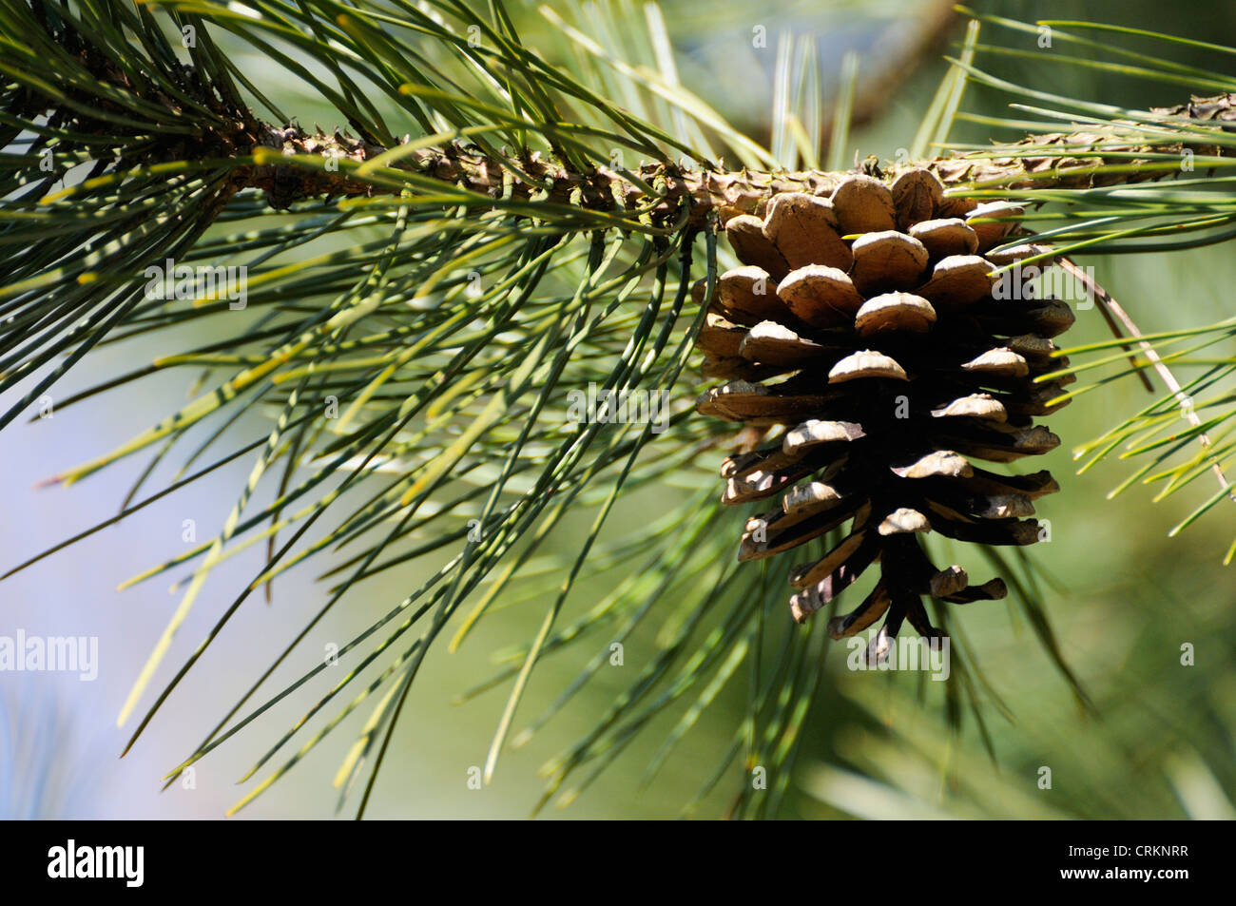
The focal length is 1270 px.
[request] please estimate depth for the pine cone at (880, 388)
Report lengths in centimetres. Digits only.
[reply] 20.4
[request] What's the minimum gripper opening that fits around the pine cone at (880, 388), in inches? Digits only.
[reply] 2.3
